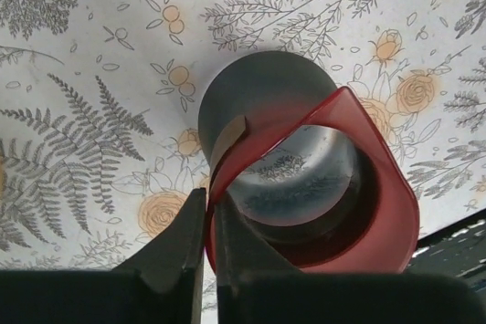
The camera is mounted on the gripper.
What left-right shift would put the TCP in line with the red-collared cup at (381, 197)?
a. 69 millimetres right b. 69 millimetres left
a.
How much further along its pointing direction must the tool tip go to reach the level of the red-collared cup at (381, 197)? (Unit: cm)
0.5 centimetres
